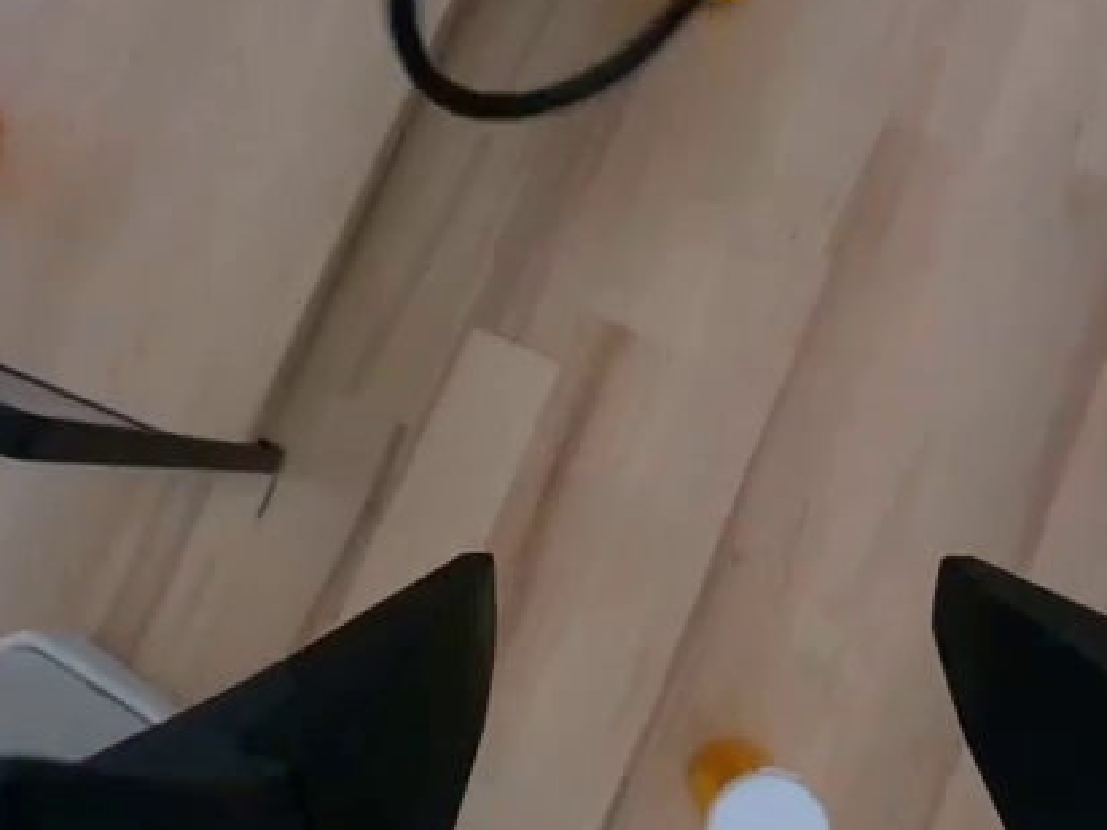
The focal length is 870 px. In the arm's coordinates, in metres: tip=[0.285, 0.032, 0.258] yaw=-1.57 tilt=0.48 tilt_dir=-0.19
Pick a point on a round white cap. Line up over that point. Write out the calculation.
Round white cap: pixel (767, 823)
Where the gripper would land: (614, 573)
Error right in the image ≈ 0.052 m
Error up in the image ≈ -0.088 m
Image right, in the arm's axes = (cos(yaw), sin(yaw)) = (cos(-1.57), sin(-1.57)) = (0.001, -1.000)
Image up, in the arm's axes = (-sin(yaw), cos(yaw)) = (1.000, 0.001)
Move = error right * image right + error up * image up = 0.052 * (0.001, -1.000) + (-0.088) * (1.000, 0.001) = (-0.088, -0.052) m
Target = tip + move = (0.285, 0.032) + (-0.088, -0.052) = (0.197, -0.020) m
Distance to move = sqrt((-0.088)^2 + (-0.052)^2) = 0.102 m
Lined up already (within 0.02 m)? 0.102 >= 0.02, so no
